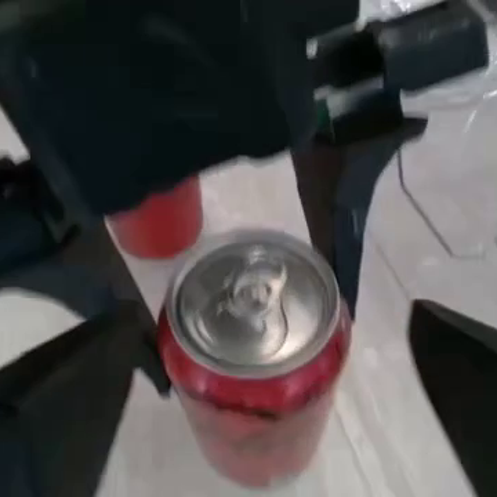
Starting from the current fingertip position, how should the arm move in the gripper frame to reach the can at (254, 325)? left 0.006 meters, then down 0.015 meters, then forward 0.025 meters
